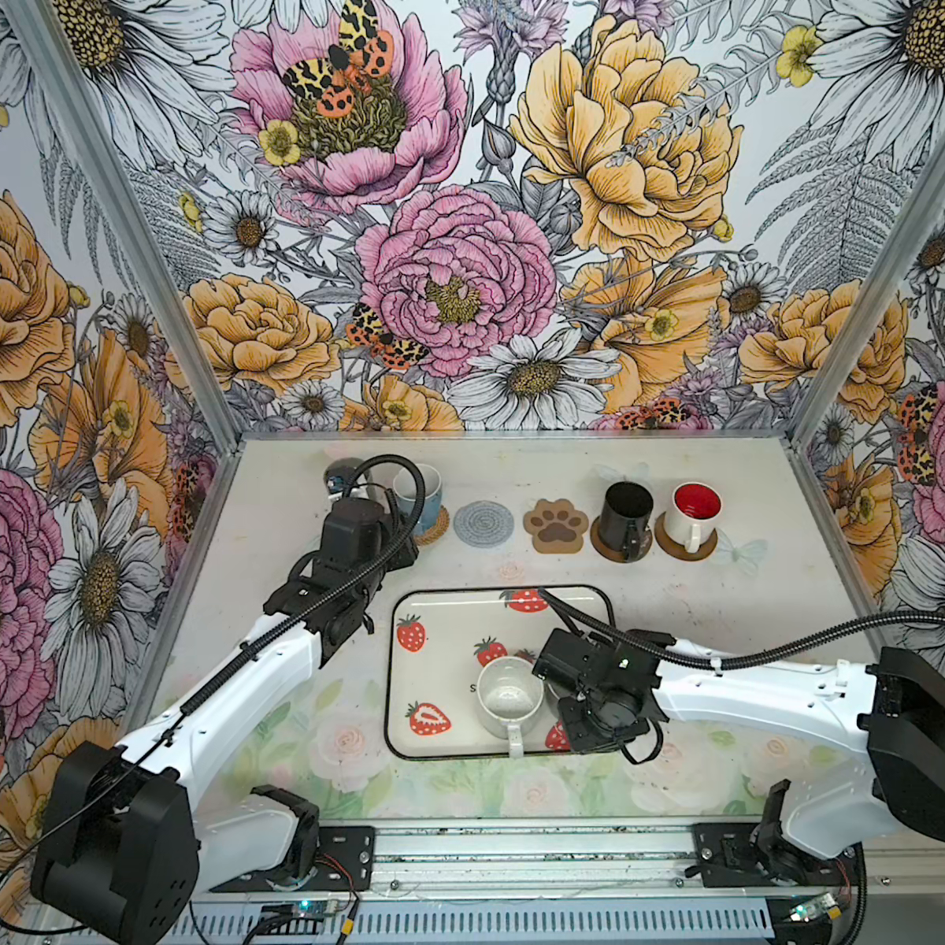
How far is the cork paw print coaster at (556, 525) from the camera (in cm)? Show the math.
Physical size: about 12.0 cm
Edge pixels: (523, 525), (588, 525)
Size in pixels = 588 - 523 = 65 px
Focal length: about 600 px
Depth = focal length * physical size / size in pixels = 600 * 12.0 / 65 = 110.8 cm
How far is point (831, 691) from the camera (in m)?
0.475
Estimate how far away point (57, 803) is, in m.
0.415
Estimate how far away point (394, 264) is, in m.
1.001
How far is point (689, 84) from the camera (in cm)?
81.5
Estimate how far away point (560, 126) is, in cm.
85.2
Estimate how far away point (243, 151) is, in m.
0.873
